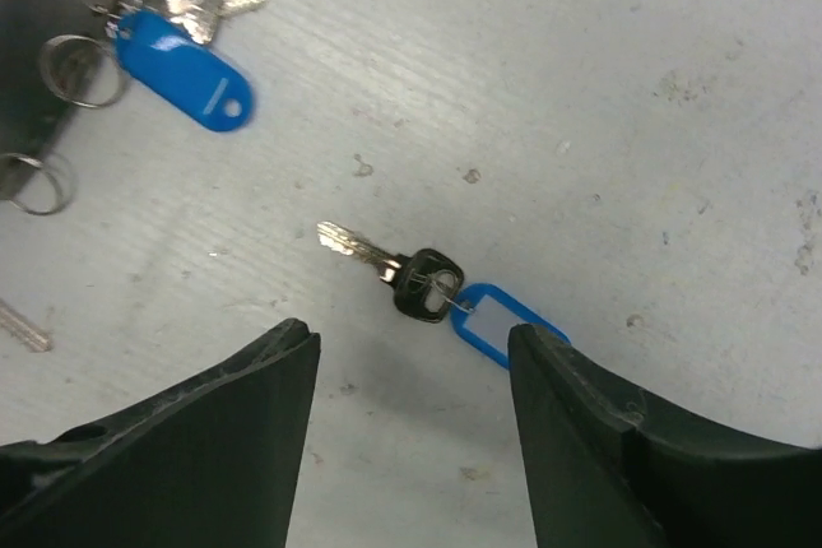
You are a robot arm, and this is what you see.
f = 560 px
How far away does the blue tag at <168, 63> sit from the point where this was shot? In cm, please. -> approx. 17.8 cm
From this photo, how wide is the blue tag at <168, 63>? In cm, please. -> approx. 2.0 cm
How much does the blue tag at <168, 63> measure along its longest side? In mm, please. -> approx. 49 mm
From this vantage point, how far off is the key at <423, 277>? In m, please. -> approx. 0.192 m
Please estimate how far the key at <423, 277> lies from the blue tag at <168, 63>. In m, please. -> approx. 0.109 m
